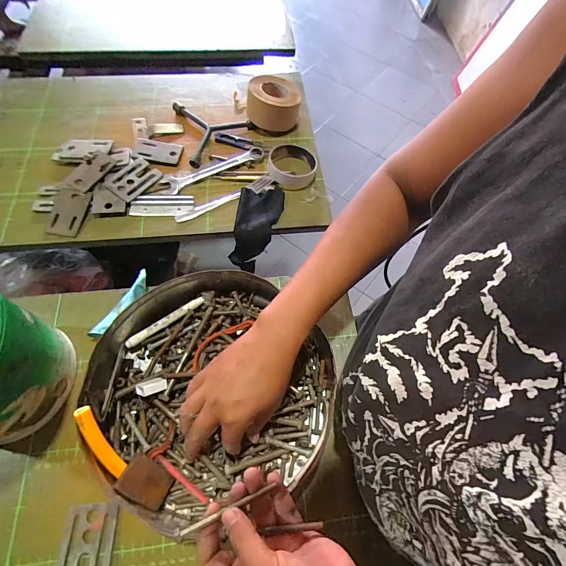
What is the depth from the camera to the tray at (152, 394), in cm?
38.2
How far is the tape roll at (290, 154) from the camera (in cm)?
55.2
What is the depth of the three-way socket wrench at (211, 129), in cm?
60.3
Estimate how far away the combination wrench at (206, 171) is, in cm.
57.0
